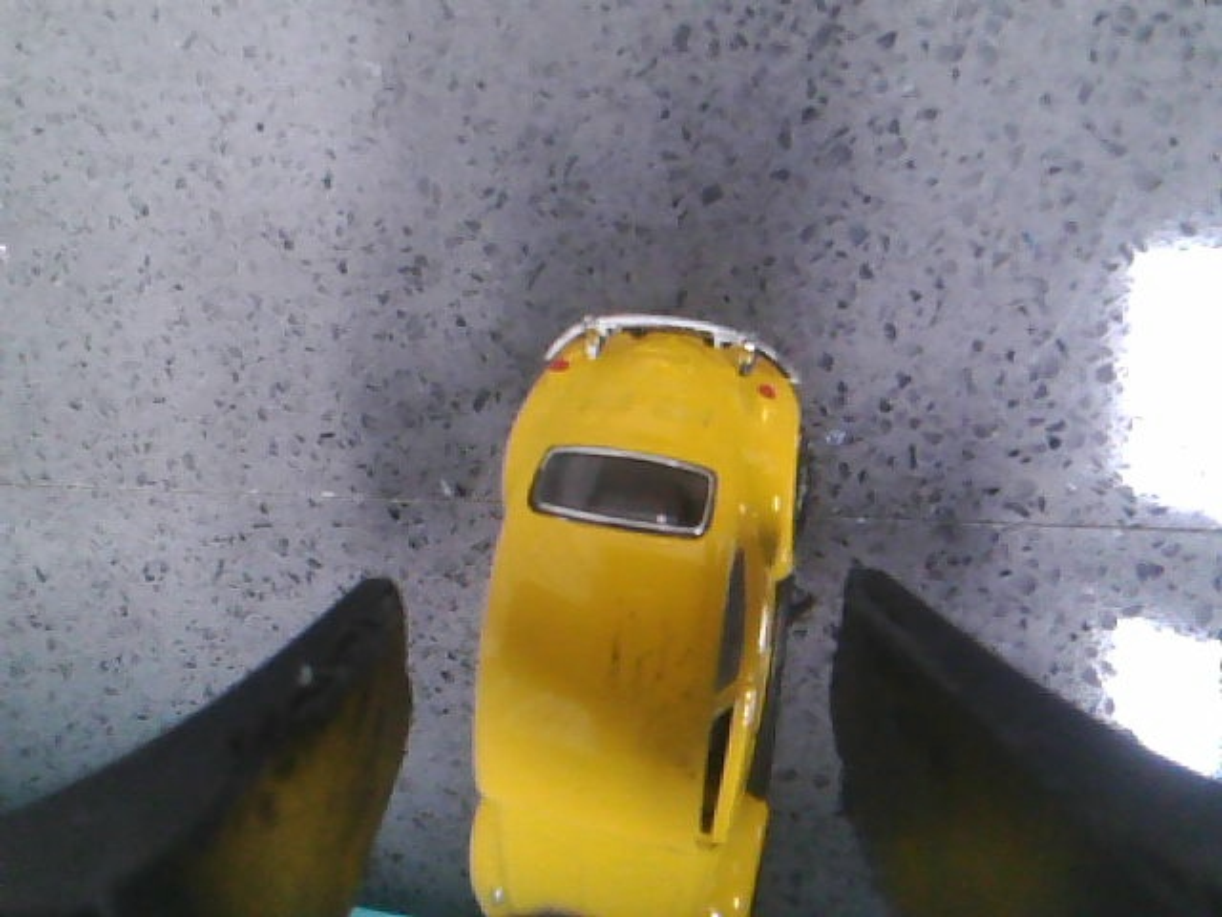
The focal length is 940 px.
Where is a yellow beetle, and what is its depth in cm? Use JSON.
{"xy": [634, 629], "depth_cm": 12.4}
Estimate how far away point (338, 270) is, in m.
0.171
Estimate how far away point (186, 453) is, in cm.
18.6
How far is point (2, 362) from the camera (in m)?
0.195
